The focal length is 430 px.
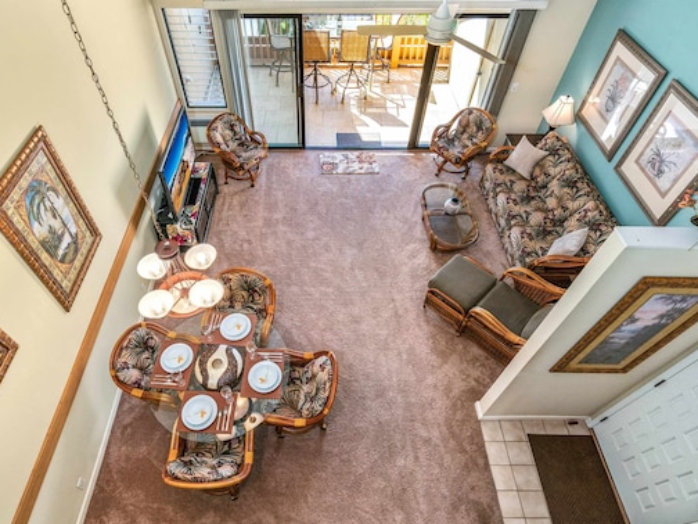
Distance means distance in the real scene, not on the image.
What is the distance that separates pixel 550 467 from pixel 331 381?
213cm

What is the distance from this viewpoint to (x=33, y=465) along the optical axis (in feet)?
9.30

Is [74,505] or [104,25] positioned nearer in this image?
[74,505]

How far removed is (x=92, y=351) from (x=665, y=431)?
14.7ft

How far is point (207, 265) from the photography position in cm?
308

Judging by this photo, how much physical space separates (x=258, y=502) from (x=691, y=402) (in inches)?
131

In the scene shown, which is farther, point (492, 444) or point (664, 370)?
point (492, 444)

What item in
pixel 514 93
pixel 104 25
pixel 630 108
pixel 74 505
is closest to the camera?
pixel 74 505

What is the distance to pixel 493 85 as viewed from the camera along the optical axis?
603 centimetres

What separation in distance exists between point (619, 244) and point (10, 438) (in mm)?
3698

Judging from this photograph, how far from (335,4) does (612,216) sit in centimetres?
394

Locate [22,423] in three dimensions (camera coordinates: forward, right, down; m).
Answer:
(2.73, -2.11, 1.04)

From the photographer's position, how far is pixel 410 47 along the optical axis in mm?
8289

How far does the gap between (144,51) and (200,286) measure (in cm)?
338

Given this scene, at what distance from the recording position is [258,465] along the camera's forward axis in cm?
371

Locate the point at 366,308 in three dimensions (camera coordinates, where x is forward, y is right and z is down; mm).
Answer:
(4825, 190, 520)

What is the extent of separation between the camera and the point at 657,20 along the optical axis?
4396 mm

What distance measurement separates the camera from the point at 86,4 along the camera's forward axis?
11.9 ft

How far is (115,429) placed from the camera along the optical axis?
386cm

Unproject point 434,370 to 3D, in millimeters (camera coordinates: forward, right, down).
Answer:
(4367, 857, 1099)

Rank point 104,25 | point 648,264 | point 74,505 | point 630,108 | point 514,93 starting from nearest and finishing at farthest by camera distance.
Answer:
point 648,264, point 74,505, point 104,25, point 630,108, point 514,93

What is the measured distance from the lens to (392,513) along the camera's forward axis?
139 inches

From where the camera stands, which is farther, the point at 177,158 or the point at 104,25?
the point at 177,158
